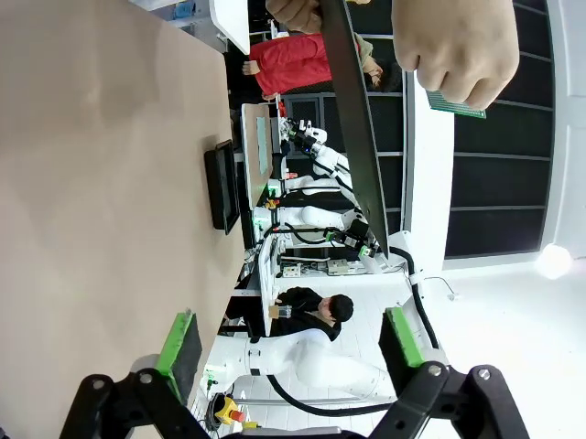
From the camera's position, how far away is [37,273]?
19.3cm

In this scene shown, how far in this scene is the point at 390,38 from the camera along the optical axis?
4068mm

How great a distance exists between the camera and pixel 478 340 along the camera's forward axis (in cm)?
339.6

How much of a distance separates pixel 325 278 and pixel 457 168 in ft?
8.86

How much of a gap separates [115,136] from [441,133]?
15.421 feet

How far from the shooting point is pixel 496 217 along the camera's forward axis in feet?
16.09

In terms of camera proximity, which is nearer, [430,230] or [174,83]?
[174,83]

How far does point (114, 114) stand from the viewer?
1.001 feet

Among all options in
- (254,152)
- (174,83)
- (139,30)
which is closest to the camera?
(139,30)

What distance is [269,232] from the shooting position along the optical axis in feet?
6.98

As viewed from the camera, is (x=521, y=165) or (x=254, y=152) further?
(x=521, y=165)

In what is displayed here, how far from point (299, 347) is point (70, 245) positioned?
0.75 meters

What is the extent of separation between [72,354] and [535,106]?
615.1 cm

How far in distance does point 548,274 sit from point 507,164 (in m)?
2.83

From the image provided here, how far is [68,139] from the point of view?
23.2 cm

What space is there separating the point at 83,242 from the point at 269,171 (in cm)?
239.1

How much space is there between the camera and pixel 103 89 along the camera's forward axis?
280mm

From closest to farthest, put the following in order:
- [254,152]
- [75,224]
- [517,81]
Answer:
[75,224] < [254,152] < [517,81]

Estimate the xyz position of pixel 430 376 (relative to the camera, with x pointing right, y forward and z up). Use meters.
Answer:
(0.050, 0.105, -0.055)

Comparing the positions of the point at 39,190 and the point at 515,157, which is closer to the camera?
the point at 39,190

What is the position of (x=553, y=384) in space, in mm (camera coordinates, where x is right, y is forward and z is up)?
(2821, 2468, -1730)

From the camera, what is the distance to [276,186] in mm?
2704

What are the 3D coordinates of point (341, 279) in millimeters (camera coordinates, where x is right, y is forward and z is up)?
(776, 5108, -858)
